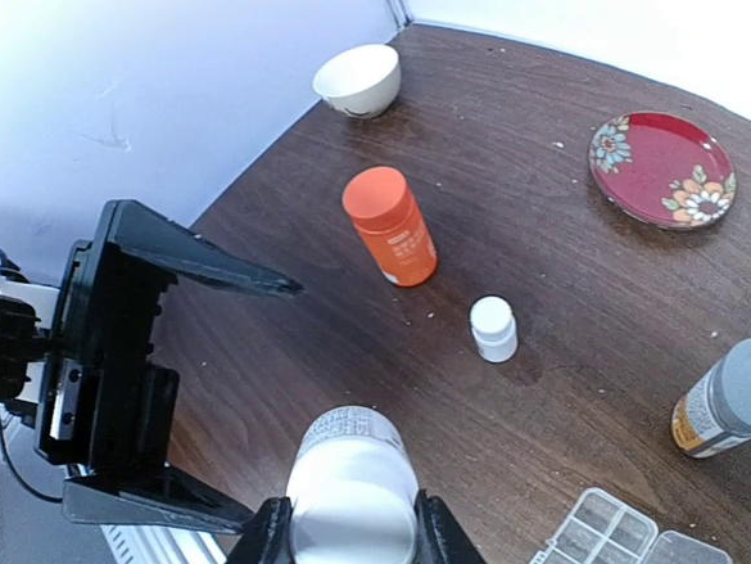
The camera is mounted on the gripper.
Operator: If the image were rotated by 180 degrees, would the cap seen at (492, 321) lie to the right or left of the lid seen at (379, 195)?
Robot: Left
Operator: With x set to the cap seen at (492, 321)'s center column, would img[:, x:] contain the white bottle seen at (353, 482)'s center?
Robot: No
Operator: If a radar at the camera scanned the scene, which of the cap seen at (492, 321) or the white bottle seen at (353, 482) would give the shorter echo delay?
Robot: The white bottle
Operator: If an editor dragged the two together until they overlapped, respecting occlusion by depth, which of the cap seen at (492, 321) or the white bottle seen at (353, 482) would get covered?
Robot: The cap
